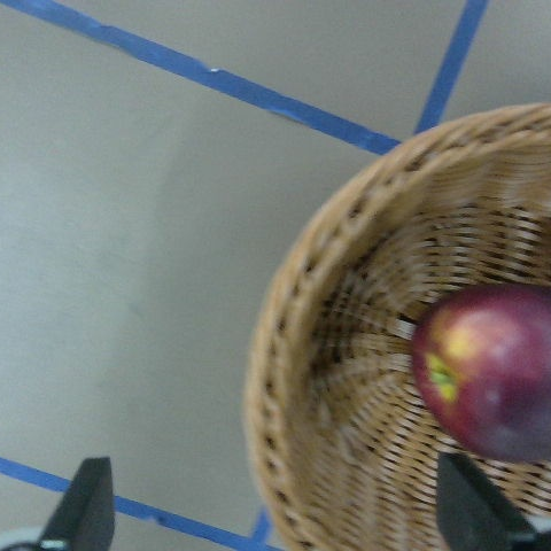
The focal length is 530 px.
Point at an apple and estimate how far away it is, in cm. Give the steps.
Position in the image: (503, 355)
Endpoints: (503, 284), (503, 459)
Apparent size = 459 - 284 = 175 px
Actual size ~ 7.3 cm
Distance from the camera = focal length * actual size / apparent size = 530 * 7.3 / 175 = 22.1 cm
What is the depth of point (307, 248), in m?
0.20
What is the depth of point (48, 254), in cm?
27.4
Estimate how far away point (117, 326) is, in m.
0.28
